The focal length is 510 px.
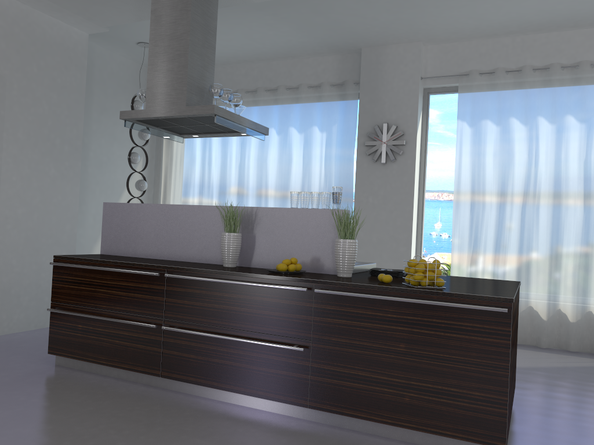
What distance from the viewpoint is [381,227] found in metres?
6.32

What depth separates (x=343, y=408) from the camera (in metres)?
2.95

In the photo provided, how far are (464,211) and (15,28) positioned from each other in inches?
199

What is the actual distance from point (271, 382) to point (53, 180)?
3.55 m

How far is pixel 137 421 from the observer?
2943 mm

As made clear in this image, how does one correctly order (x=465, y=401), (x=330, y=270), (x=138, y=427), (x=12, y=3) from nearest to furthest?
(x=465, y=401) → (x=138, y=427) → (x=330, y=270) → (x=12, y=3)

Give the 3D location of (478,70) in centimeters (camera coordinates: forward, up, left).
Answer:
(597, 177, -210)

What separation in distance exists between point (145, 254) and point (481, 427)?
280cm

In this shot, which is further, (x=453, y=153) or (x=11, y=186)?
(x=453, y=153)

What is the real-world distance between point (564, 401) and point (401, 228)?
2851mm

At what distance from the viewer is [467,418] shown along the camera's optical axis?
2666 mm

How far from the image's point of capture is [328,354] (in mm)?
3002

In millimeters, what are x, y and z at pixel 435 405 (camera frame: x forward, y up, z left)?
(2736, -973, -736)

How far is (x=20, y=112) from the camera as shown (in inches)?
197

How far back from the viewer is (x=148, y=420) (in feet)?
9.72

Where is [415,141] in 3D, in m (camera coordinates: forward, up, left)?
(6.19, 0.97, -1.42)

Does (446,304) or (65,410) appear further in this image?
(65,410)

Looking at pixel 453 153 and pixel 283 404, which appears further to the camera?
pixel 453 153

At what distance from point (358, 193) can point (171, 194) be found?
9.80ft

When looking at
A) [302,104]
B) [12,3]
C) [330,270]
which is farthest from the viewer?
[302,104]

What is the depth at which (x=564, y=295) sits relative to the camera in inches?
218

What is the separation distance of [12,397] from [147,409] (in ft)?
2.88

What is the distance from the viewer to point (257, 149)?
7.15 metres
